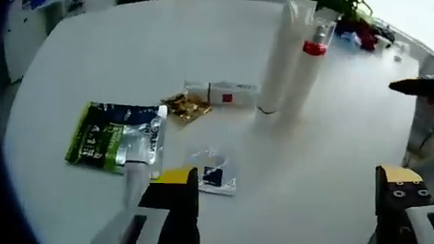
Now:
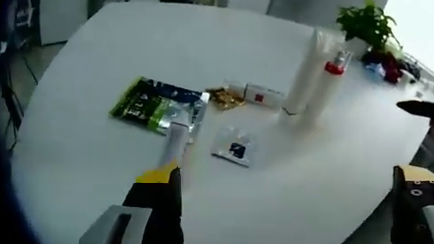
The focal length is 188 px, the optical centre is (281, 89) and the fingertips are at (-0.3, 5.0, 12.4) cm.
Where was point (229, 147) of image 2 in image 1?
[202, 173]
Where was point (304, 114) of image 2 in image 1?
[284, 109]
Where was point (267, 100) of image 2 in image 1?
[238, 99]
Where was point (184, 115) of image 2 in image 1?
[141, 143]
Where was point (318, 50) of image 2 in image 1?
[294, 27]
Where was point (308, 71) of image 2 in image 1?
[283, 55]
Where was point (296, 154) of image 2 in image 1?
[283, 161]
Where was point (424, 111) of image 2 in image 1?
[421, 88]
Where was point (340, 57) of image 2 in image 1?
[320, 33]
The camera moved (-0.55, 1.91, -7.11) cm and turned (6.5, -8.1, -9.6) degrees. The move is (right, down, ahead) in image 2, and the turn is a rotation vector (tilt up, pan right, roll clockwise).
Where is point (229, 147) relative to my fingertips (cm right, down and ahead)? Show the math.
In image 1: (202, 173)
Lens distortion: too large to triangulate
Depth by eye ≈ 25.9 cm
Right of the camera ≈ -7.6 cm
Down from the camera ≈ 8.5 cm
Offset = (right, down, depth) - fingertips = (-7.6, 8.5, 25.9) - (-0.3, 5.0, 12.4) = (-7.3, 3.5, 13.5) cm
Between the fingers? no
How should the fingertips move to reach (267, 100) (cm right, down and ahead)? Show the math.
In image 1: (238, 99)
Lens distortion: small
Corrected for the turn = (238, 99) rotated by (-6.5, 8.1, 9.6) degrees = (262, 115)
Disparity in y = 115 - 100 = 15 px
Pixels from centre = 115 - 89 = 26 px
Depth = (focal length × move down - pixels from centre × move ahead) / disparity = (188 × 1.91 - 26 × (-7.11)) / 15 = (359.08 - (-184.86)) / 15 = 543.94 / 15 = 36.3 cm
Right of the camera = (x - centre x) × depth / focal length = (267 - 281) × 36.3 / 188 = -2.7 cm
Down from the camera = (y - centre y) × depth / focal length = (100 - 89) × 36.3 / 188 = 2.1 cm
Offset = (right, down, depth) - fingertips = (-2.7, 2.1, 36.3) - (-0.3, 5.0, 12.4) = (-2.4, -2.9, 23.9) cm
Between the fingers? no
